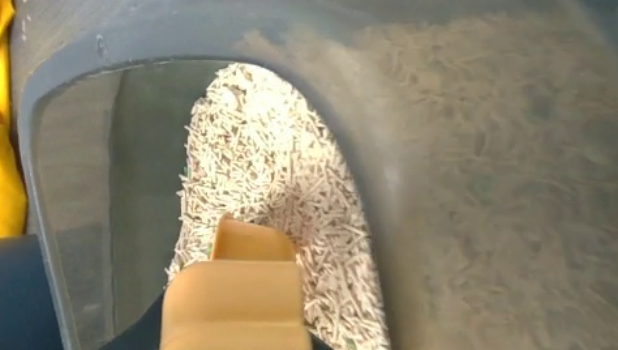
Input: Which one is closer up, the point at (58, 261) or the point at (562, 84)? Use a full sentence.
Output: From the camera's viewpoint, the closer of the point at (58, 261) and the point at (562, 84) is the point at (562, 84).
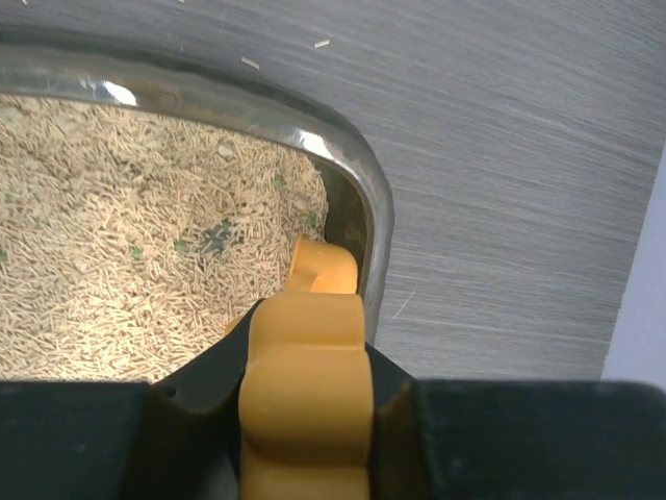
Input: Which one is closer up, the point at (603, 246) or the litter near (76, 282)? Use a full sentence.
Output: From the camera's viewpoint, the closer of the point at (603, 246) and the litter near (76, 282) is the litter near (76, 282).
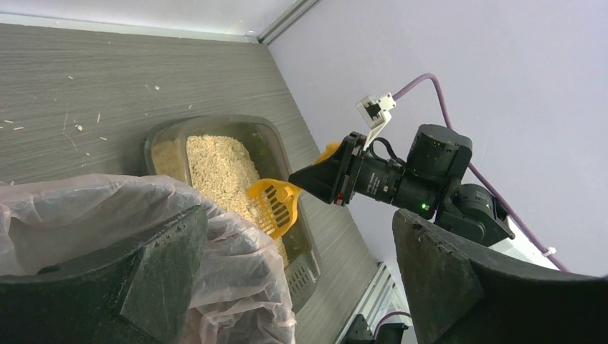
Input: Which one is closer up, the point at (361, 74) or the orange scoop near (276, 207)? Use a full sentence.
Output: From the camera's viewpoint, the closer of the point at (361, 74) and the orange scoop near (276, 207) is the orange scoop near (276, 207).
